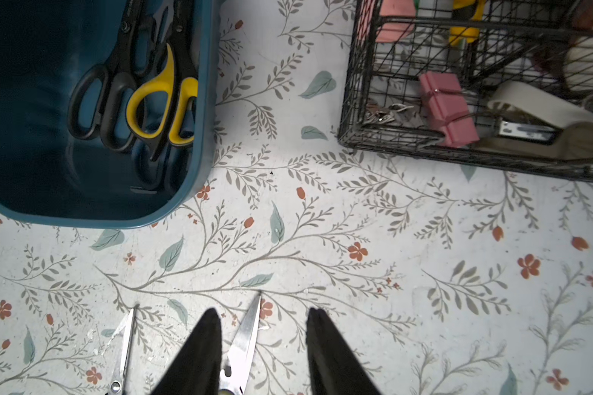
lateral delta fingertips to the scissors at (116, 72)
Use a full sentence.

Laterally, the scissors at (116, 72) lies away from the gripper tips by 13.7 cm left.

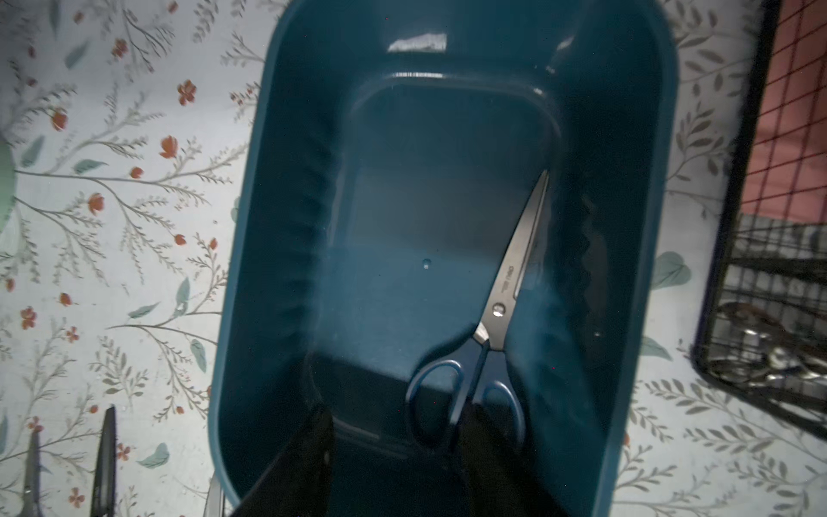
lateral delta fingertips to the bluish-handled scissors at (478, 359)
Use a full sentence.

Laterally, the bluish-handled scissors at (478, 359) lies away from the gripper tips by 4.4 cm right.

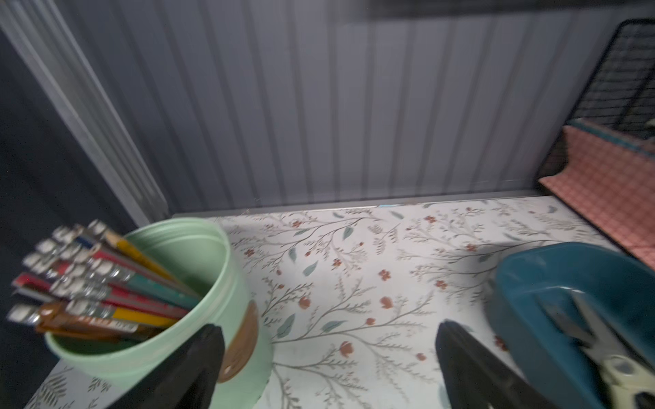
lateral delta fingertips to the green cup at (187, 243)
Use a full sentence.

Laterally, the green cup at (187, 243) lies away from the gripper tips by 12.8 cm left.

